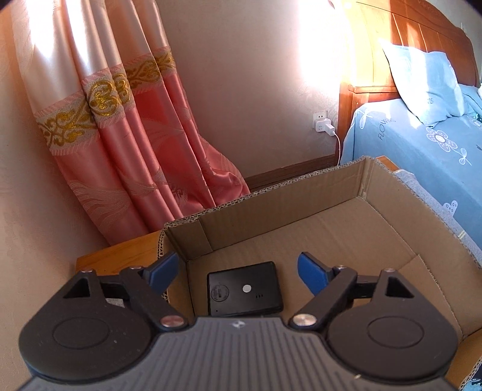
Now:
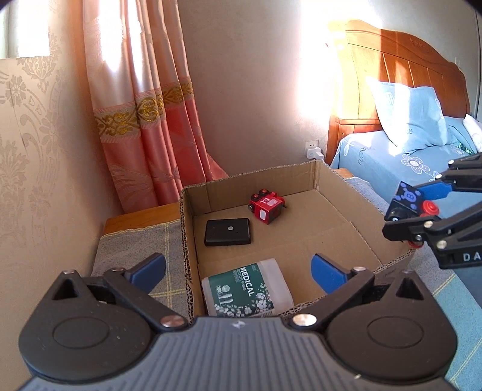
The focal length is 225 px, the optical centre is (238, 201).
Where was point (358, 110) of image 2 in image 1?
[372, 76]
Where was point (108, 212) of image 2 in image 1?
[78, 246]
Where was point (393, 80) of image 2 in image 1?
[406, 43]
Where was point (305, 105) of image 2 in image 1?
[311, 72]
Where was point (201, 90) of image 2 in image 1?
[187, 63]
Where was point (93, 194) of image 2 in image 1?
[52, 231]
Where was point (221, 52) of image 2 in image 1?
[206, 17]
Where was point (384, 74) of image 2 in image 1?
[396, 36]
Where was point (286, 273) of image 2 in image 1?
hidden
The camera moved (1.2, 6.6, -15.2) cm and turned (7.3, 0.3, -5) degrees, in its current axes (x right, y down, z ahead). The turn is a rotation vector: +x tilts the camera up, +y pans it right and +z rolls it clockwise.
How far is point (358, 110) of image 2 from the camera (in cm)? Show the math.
Same point in image 1: (372, 76)
Lens distortion: too large to triangulate
Depth ~ 93.4 cm
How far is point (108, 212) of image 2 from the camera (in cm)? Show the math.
Same point in image 1: (78, 246)
Lens distortion: too large to triangulate
Depth ~ 45.0 cm
